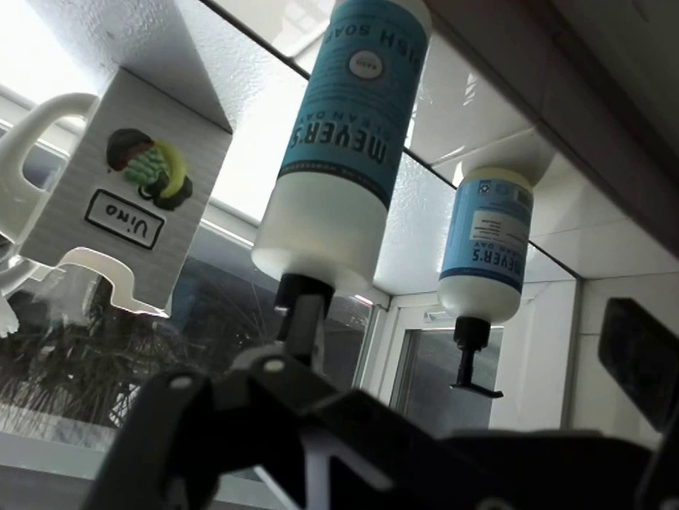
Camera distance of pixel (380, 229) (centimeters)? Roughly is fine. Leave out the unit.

26

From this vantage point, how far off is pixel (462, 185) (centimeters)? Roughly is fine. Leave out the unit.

44

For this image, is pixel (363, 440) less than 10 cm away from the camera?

yes

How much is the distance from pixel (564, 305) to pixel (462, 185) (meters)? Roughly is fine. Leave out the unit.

0.24

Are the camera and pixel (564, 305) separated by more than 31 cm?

yes

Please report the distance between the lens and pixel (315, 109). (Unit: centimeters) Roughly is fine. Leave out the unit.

27

